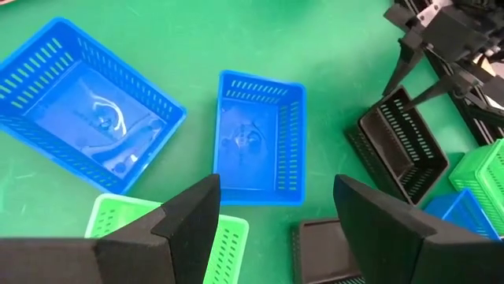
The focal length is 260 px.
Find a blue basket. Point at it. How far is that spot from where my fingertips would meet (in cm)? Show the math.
Where the fingertips would meet: pixel (277, 189), depth ≈ 11.0 cm
Blue basket: pixel (87, 106), depth ≈ 28.8 cm
Forward = object depth - fingertip depth = 28.8 - 11.0 = 17.8 cm
Right of the fingertips ≈ -20.1 cm
Down from the fingertips ≈ -6.2 cm
Straight-line distance = √(forward² + right² + down²) = √(17.8² + (-20.1)² + (-6.2)²) = 27.6 cm
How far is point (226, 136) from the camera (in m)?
0.340
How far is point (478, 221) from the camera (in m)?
0.428
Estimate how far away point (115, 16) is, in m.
0.314
